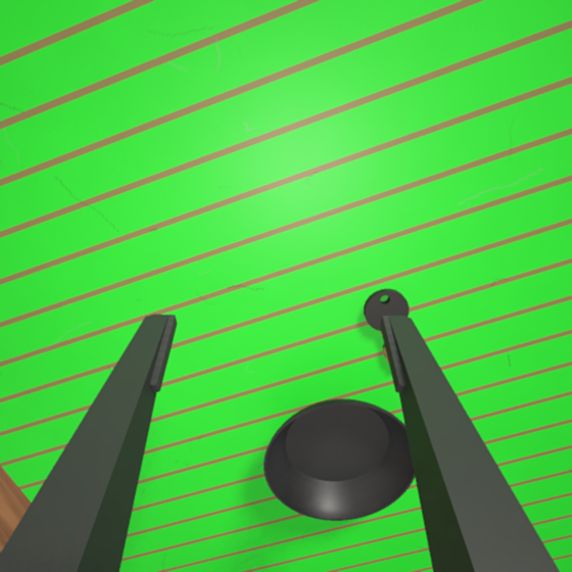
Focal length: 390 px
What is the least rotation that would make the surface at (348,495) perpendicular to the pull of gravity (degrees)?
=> 53 degrees
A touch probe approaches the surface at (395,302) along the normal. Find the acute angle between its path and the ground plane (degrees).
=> 90 degrees
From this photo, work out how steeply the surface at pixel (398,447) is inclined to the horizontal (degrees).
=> 52 degrees
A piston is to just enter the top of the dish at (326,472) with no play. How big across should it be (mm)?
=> 67 millimeters
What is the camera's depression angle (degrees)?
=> 68 degrees
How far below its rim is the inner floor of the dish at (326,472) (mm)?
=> 14 millimeters
